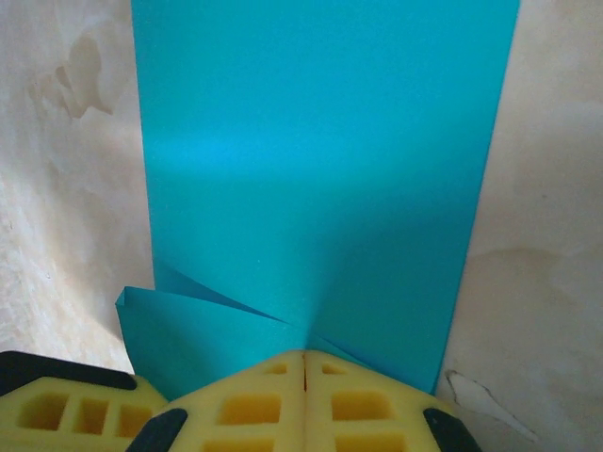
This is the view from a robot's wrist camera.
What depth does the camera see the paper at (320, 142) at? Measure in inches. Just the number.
3.0
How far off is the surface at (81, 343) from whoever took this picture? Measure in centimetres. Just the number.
20.2
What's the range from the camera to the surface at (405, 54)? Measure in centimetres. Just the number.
6.2
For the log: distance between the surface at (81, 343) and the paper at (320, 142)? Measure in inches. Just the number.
7.7
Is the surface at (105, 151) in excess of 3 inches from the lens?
yep
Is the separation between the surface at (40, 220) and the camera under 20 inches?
yep
